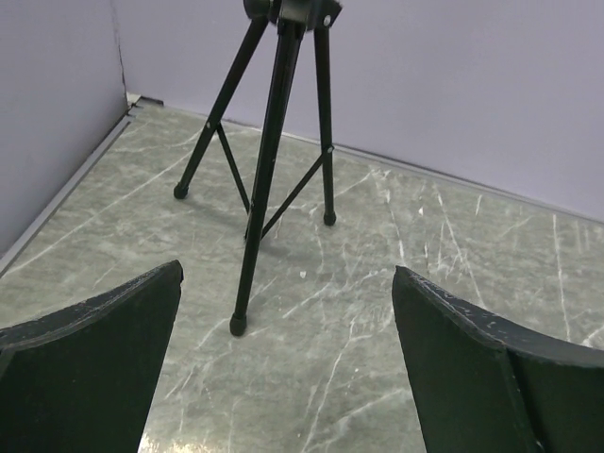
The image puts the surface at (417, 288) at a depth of 0.12 m.
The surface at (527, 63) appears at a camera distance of 0.55 m.
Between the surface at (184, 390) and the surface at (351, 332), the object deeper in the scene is the surface at (351, 332).
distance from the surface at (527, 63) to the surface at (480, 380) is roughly 0.63 m
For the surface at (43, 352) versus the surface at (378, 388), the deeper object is the surface at (378, 388).
